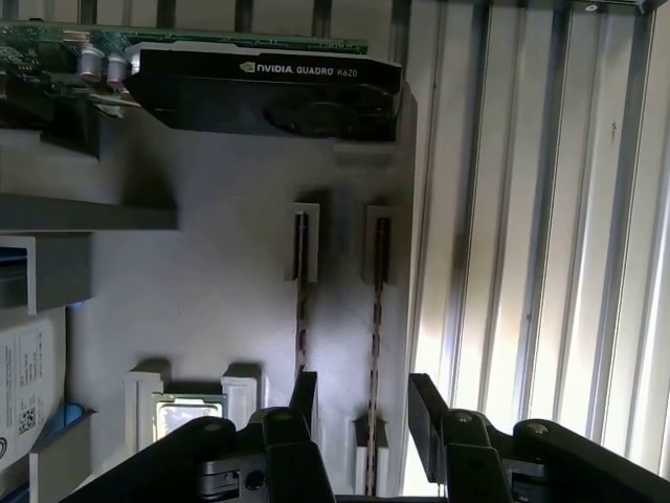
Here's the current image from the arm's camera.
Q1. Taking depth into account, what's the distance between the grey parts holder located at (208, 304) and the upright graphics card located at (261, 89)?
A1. About 114mm.

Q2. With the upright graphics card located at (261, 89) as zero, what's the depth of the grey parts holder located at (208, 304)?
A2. About 73mm.

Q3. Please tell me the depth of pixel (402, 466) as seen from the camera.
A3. About 217mm.

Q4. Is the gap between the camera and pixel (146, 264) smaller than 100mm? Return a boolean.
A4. False

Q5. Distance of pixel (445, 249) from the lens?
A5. About 208mm.

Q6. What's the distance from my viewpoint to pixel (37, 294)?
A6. About 171mm.

